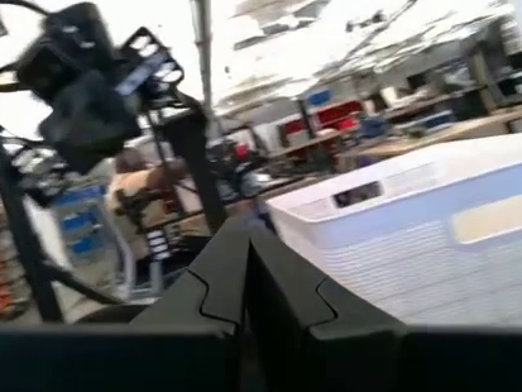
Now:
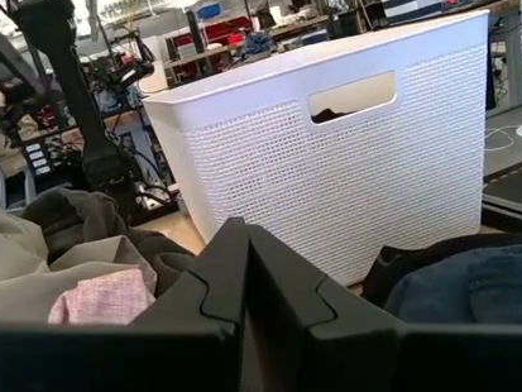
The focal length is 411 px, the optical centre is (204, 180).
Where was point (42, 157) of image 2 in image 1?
[162, 243]
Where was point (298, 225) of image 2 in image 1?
hidden
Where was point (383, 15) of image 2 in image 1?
[519, 91]
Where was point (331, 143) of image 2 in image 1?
[483, 262]
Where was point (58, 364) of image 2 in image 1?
on the gripper
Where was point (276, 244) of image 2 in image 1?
on the gripper
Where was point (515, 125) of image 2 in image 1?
out of view
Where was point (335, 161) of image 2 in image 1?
[489, 281]
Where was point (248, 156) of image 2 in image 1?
[389, 274]
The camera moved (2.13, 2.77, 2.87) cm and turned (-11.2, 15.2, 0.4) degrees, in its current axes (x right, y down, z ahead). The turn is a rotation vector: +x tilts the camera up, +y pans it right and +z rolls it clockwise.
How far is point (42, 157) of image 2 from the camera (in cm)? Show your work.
In image 1: (162, 243)
Lens distortion: small
Corrected for the turn = (162, 243) rotated by (11.2, -15.2, -0.4) degrees = (47, 164)
Shift in y = 164 − 157 = 7 px, too small to triangulate
Depth by eye ≈ 239.1 cm
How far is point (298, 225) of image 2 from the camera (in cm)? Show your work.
In image 1: hidden, so can't triangulate
Depth by eye ≈ 38.0 cm
